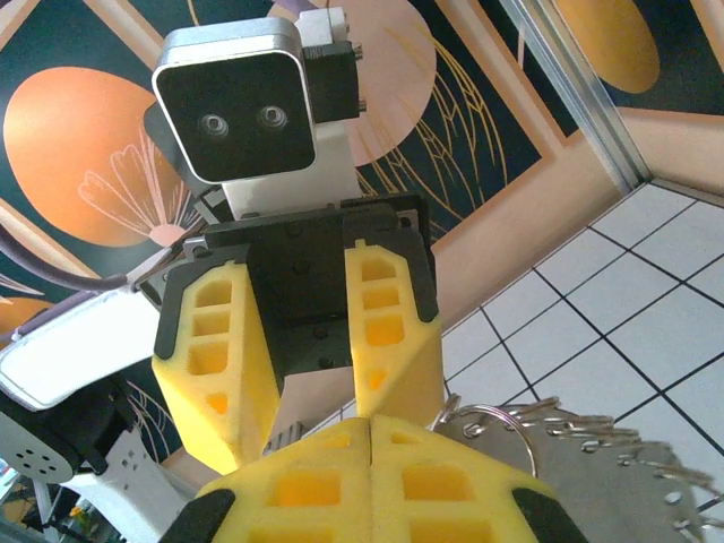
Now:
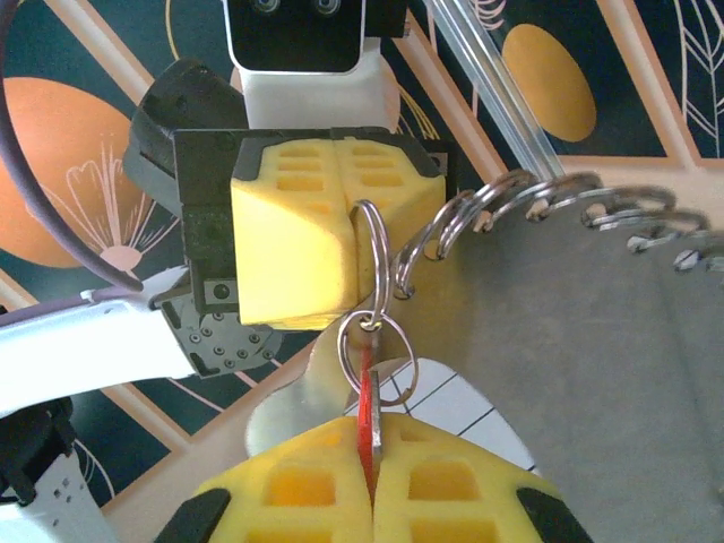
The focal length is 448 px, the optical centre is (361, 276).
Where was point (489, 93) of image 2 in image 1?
[536, 38]
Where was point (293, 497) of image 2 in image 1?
on the gripper
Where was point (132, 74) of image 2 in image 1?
[159, 53]
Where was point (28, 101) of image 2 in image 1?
[68, 90]
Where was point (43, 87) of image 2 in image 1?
[79, 75]
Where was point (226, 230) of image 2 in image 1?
hidden
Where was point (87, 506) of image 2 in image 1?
[151, 471]
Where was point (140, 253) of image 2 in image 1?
[184, 230]
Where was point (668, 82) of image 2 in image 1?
out of view
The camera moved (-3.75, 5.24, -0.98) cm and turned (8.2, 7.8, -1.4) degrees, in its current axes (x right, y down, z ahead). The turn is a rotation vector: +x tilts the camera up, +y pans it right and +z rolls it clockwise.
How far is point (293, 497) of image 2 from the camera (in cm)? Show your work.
In image 1: it moves with the camera, so can't triangulate
Estimated depth ≈ 7.1 cm
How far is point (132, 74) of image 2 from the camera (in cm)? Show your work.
In image 1: (159, 53)
Lens distortion: small
With the camera's turn undone = (159, 53) rotated by (-8.2, -7.8, 1.4) degrees = (101, 110)
Parallax in y = 110 - 74 = 36 px
Pixels from centre = 110 - 276 = -166 px
Depth = (focal length × move down - pixels from centre × move ahead) / parallax = (448 × 5.24 - (-166) × (-0.98)) / 36 = (2347.52 - 162.68) / 36 = 2184.84 / 36 = 60.7 cm
